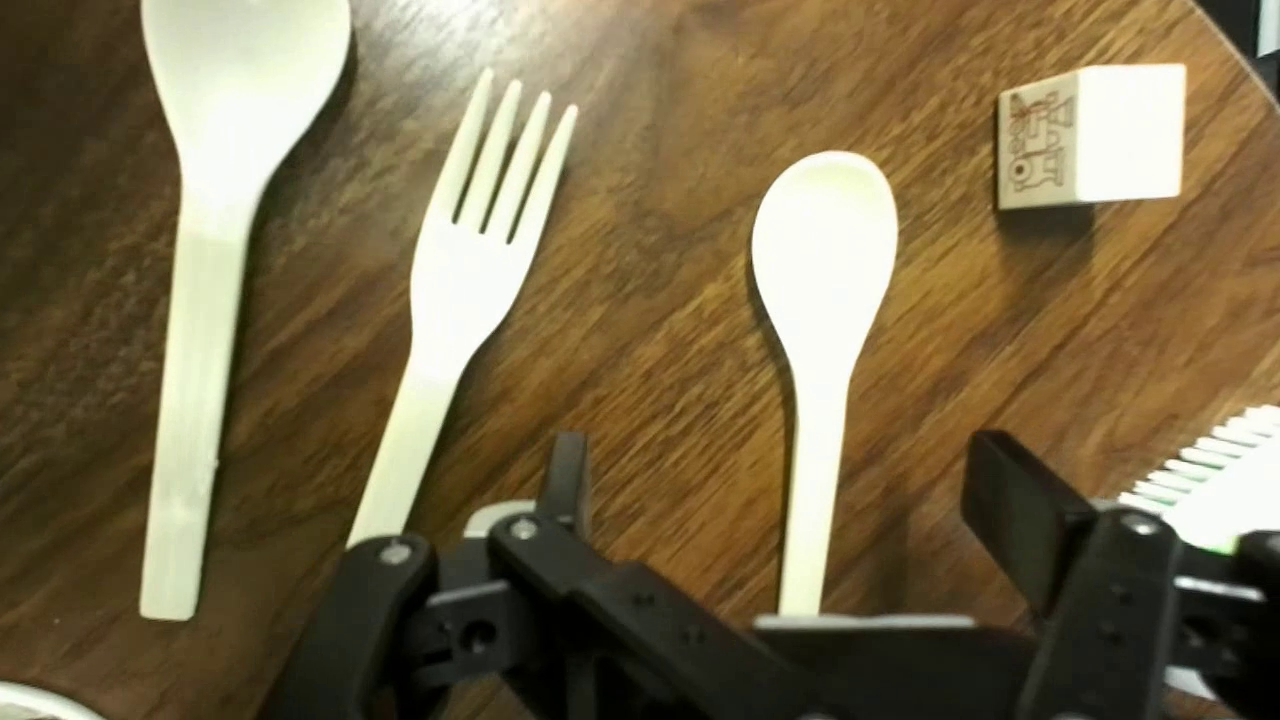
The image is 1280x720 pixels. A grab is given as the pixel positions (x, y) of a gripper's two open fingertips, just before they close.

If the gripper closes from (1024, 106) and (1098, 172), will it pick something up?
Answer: No

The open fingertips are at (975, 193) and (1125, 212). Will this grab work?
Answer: Yes

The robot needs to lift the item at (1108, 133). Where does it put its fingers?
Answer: [[1041, 270], [1074, 25]]

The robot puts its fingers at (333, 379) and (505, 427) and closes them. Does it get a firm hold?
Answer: Yes

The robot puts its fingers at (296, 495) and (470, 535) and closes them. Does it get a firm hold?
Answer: No

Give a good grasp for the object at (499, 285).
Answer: [[351, 339], [526, 383]]

